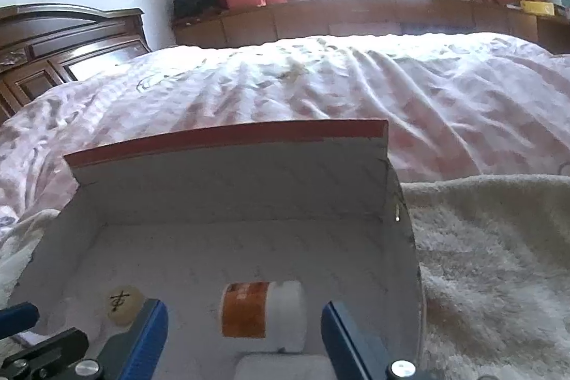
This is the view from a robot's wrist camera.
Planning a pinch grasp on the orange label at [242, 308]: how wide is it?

2.3 cm

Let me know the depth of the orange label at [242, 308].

16.0 cm

